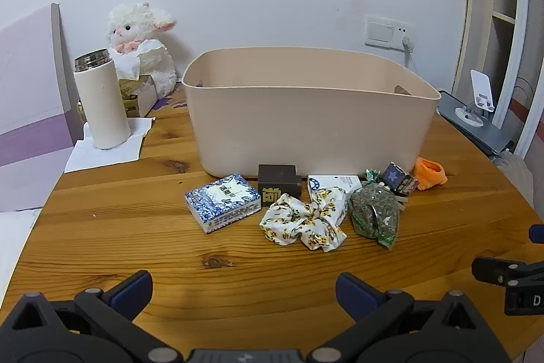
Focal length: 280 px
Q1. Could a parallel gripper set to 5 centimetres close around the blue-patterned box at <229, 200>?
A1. no

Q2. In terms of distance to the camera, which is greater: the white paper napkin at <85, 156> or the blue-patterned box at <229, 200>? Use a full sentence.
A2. Of the white paper napkin at <85, 156> and the blue-patterned box at <229, 200>, the more distant from the viewpoint is the white paper napkin.

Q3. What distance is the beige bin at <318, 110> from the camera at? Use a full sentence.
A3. The camera is separated from the beige bin at <318, 110> by 25.6 centimetres.

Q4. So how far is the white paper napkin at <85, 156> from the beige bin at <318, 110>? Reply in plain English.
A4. Straight-line distance, the white paper napkin at <85, 156> to the beige bin at <318, 110>: 35.5 centimetres.

